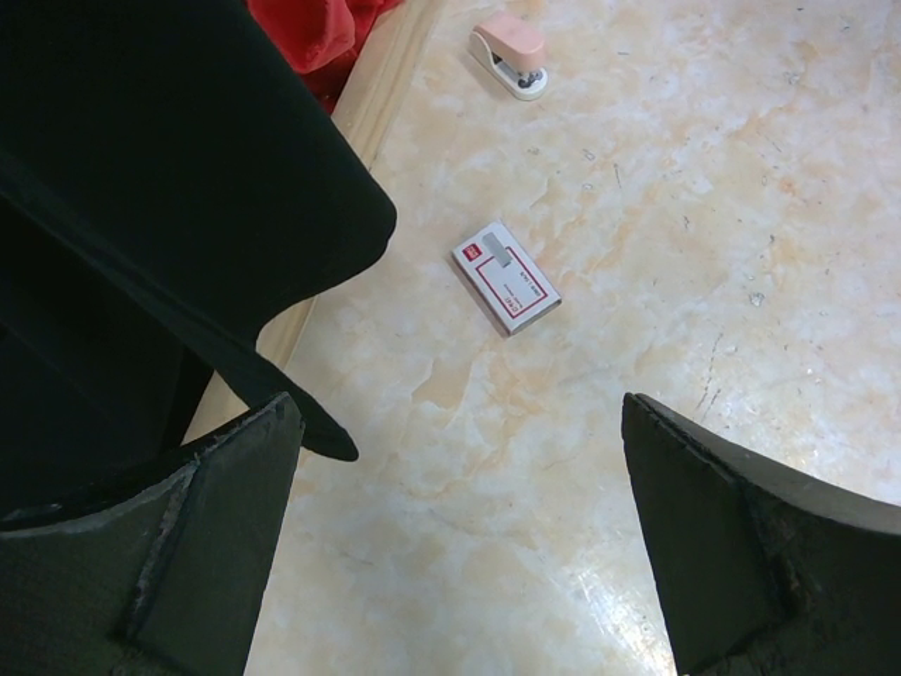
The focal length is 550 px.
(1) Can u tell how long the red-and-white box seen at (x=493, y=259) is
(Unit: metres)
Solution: Looks like 0.069 metres.
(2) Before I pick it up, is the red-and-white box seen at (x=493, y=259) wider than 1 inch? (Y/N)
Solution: Y
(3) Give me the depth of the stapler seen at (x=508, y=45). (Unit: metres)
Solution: I'd estimate 0.367 metres.
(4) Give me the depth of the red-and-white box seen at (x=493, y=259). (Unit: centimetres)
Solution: Estimated at 35.1 centimetres.
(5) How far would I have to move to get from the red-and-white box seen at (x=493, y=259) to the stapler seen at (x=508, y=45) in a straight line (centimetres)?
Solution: Roughly 14.8 centimetres in a straight line.
